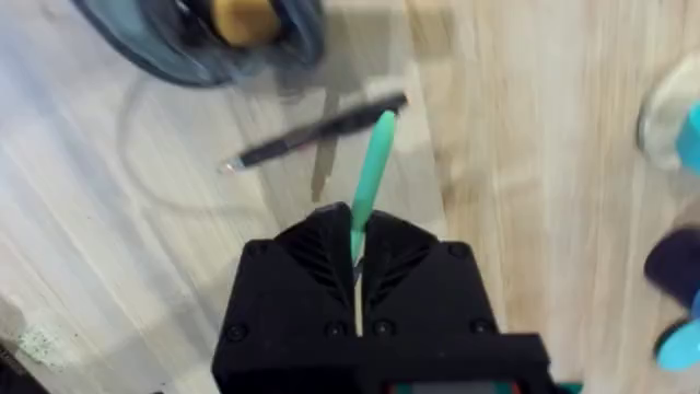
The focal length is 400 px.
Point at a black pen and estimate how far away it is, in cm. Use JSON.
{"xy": [358, 118], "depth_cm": 28.9}
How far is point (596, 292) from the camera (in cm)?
42.8
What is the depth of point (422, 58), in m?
0.286
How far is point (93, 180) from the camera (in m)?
0.281
